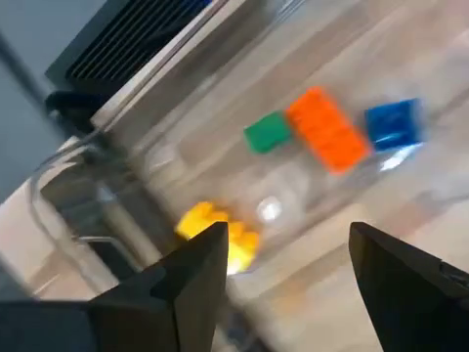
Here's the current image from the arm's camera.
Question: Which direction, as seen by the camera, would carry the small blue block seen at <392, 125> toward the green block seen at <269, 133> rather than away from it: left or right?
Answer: Left

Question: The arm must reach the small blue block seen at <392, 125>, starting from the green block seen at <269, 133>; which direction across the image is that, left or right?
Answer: Right

